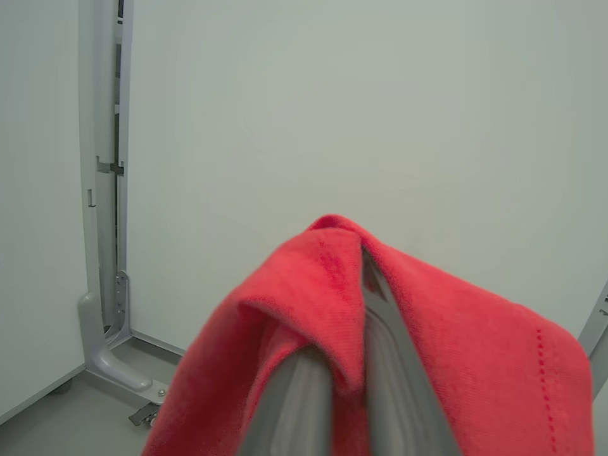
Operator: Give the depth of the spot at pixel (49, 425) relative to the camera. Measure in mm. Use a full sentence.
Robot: Relative to the camera, the spot at pixel (49, 425) sits at a depth of 661 mm.
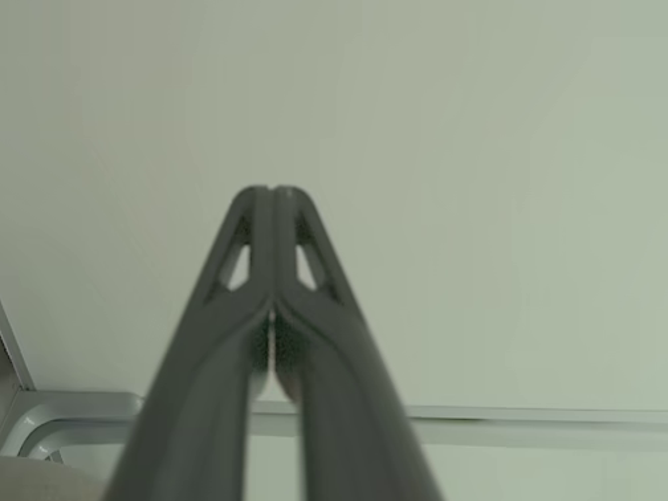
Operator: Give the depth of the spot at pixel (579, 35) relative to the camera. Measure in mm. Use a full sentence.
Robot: Relative to the camera, the spot at pixel (579, 35) sits at a depth of 578 mm.
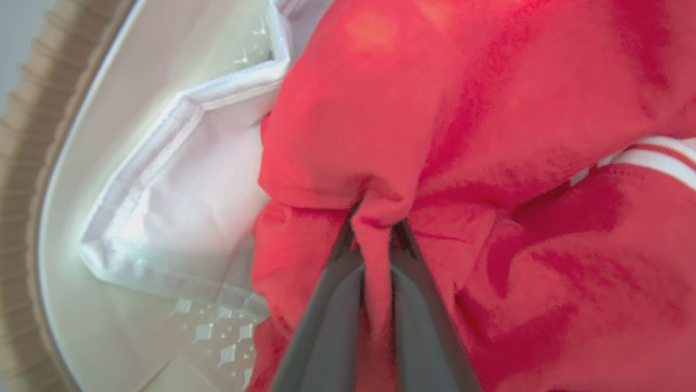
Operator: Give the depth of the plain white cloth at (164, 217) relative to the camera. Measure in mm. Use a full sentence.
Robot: Relative to the camera, the plain white cloth at (164, 217) sits at a depth of 111 mm.
